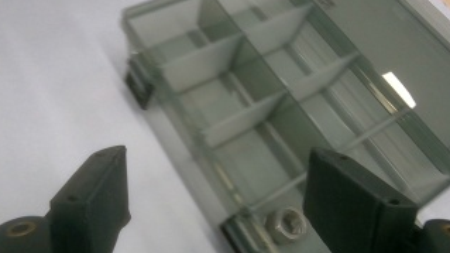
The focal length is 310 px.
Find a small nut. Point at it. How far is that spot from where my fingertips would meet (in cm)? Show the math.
Where the fingertips would meet: at (212, 163), depth ≈ 11.2 cm
Small nut: at (285, 221), depth ≈ 19.2 cm
Forward = object depth - fingertip depth = 19.2 - 11.2 = 8.0 cm
Right of the fingertips ≈ 5.2 cm
Down from the fingertips ≈ 4.1 cm
Distance = √(forward² + right² + down²) = √(8.0² + 5.2² + 4.1²) = 10.4 cm
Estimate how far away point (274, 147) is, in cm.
21.6
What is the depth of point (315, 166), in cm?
9.3
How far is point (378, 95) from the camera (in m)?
0.208
